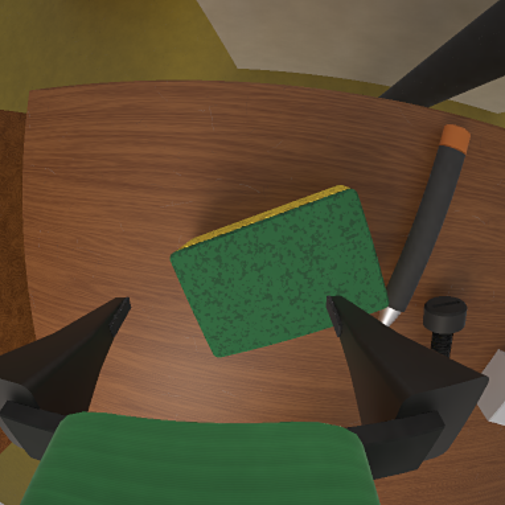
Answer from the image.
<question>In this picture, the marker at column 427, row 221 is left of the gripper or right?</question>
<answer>I'm going with right.</answer>
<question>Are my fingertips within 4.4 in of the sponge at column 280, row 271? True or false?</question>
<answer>true</answer>
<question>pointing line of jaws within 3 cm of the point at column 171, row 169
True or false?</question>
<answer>false</answer>
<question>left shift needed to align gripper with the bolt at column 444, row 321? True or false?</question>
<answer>false</answer>
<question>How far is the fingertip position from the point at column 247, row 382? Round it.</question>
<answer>Close to 0.13 m.</answer>
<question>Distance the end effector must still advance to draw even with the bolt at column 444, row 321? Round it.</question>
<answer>Approximately 0.03 m.</answer>
